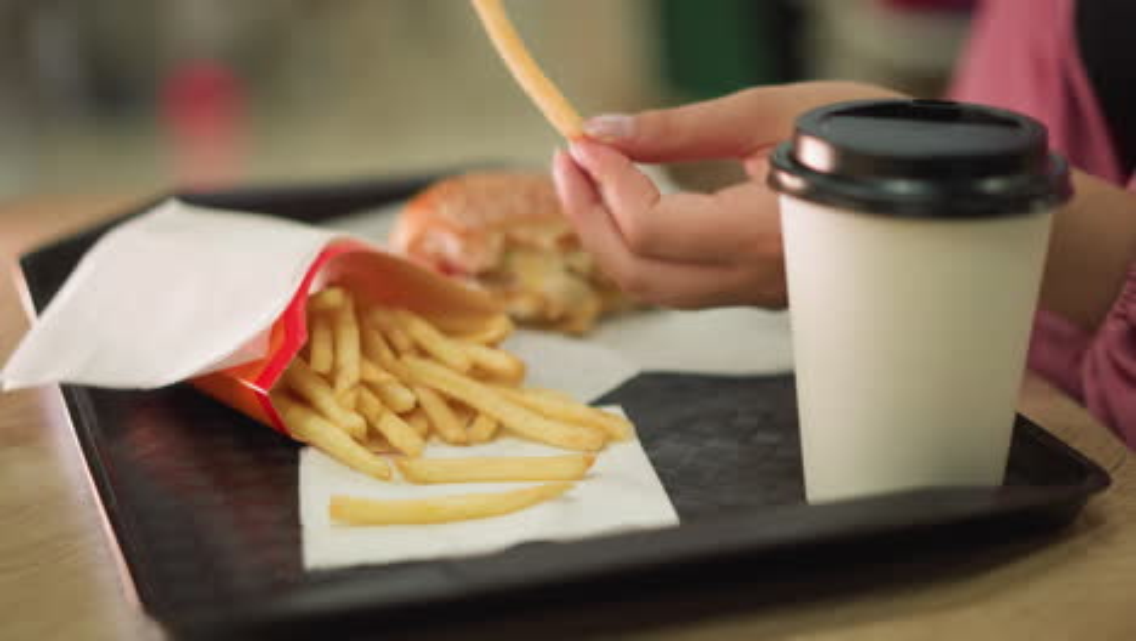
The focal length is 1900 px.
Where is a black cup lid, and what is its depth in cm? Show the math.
Pixel: (921, 161)
Endpoints: (775, 151), (1066, 168)
Apparent span = sqrt((1066 - 775)^2 + (168 - 151)^2) = 291 px
Physical span ≈ 8.3 cm
Depth = focal length * physical span / apparent span = 1900 * 8.3 / 291 = 54.2 cm
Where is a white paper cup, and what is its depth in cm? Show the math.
Pixel: (911, 287)
Endpoints: (887, 491), (930, 103)
Apparent span = sqrt((930 - 887)^2 + (491 - 103)^2) = 390 px
Physical span ≈ 11.4 cm
Depth = focal length * physical span / apparent span = 1900 * 11.4 / 390 = 55.5 cm
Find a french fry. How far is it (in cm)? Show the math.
Pixel: (440, 506)
Endpoints: (328, 513), (571, 486)
Apparent span = sqrt((571 - 328)^2 + (513 - 486)^2) = 244 px
Physical span ≈ 7.7 cm
Depth = focal length * physical span / apparent span = 1900 * 7.7 / 244 = 60.0 cm
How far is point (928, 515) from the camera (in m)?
0.554
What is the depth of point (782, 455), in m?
0.655
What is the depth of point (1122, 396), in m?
0.685
